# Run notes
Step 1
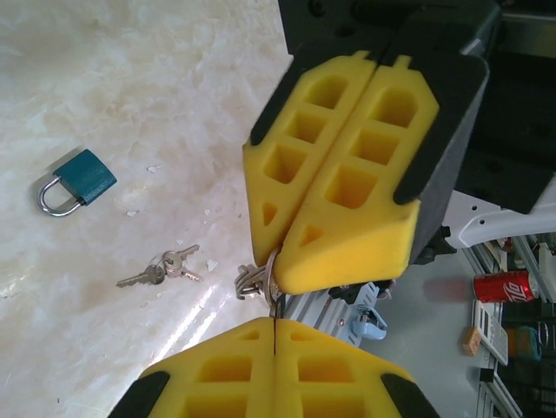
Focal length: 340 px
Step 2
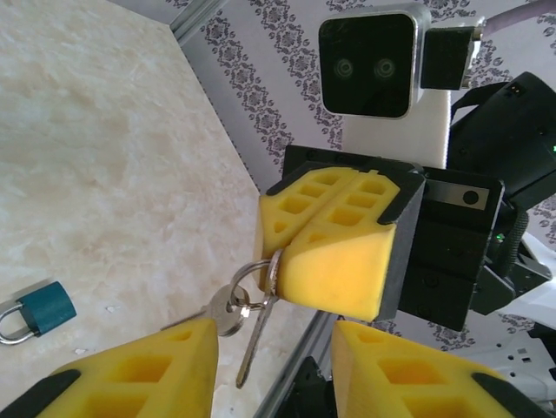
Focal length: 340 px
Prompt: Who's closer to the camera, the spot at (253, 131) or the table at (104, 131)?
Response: table at (104, 131)

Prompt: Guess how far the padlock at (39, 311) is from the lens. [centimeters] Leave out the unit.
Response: 28.8

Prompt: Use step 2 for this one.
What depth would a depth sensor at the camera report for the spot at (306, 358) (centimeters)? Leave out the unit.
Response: 59.4

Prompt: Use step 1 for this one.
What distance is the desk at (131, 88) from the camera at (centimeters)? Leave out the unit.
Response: 34.8

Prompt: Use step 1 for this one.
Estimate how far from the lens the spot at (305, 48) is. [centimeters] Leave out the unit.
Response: 10.4

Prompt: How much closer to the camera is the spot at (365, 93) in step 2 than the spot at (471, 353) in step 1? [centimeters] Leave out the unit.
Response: 56.3

